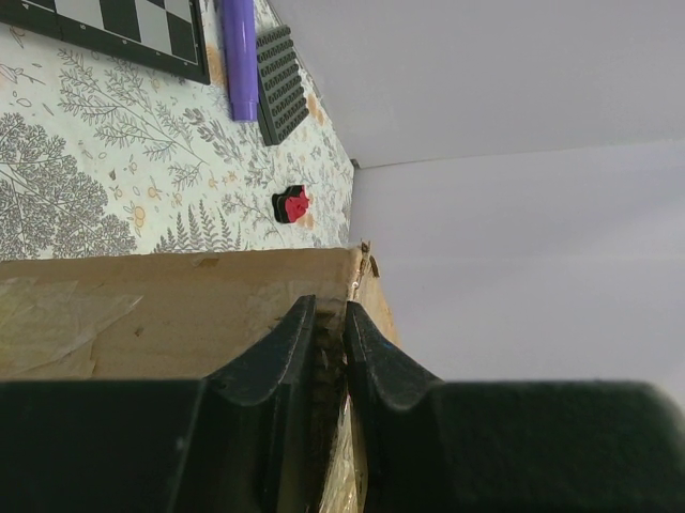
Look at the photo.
Find the real distance, not the image one, between point x=73, y=293 and point x=128, y=247. Answer: 13.4 cm
Find the real distance, not the image one, between point x=480, y=389 and point x=562, y=103. Answer: 86.6 cm
Find the real distance, not the image one, between point x=75, y=224 and point x=214, y=162. Answer: 18.3 cm
Range to point x=562, y=103? Answer: 74.5 cm
Out of point x=75, y=224 and point x=73, y=293, which one is the farther away? Answer: Point x=75, y=224
I need to know if point x=214, y=162 is closer than 80 cm to the camera. Answer: Yes
which is deeper point x=647, y=133 or point x=128, y=247 Answer: Point x=647, y=133
Estimate how far from the lens point x=480, y=389 is. Answer: 3.4 cm
